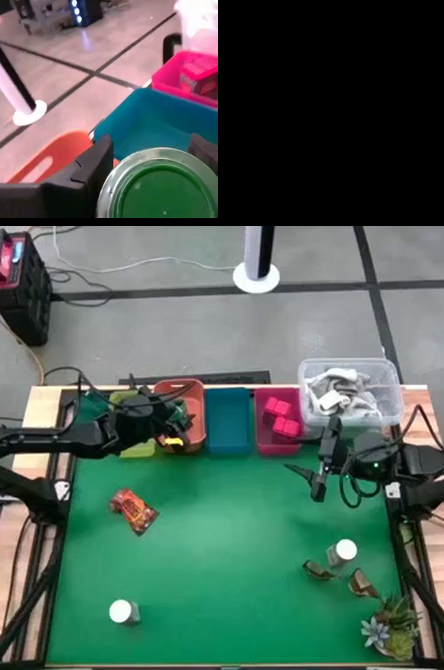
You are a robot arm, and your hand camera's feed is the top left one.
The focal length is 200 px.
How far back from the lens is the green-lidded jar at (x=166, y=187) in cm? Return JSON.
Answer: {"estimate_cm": 6.6}
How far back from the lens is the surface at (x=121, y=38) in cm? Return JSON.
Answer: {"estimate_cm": 286.4}
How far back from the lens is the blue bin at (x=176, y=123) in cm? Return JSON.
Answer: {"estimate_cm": 33.0}
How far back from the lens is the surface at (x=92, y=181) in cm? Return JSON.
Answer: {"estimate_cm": 6.5}
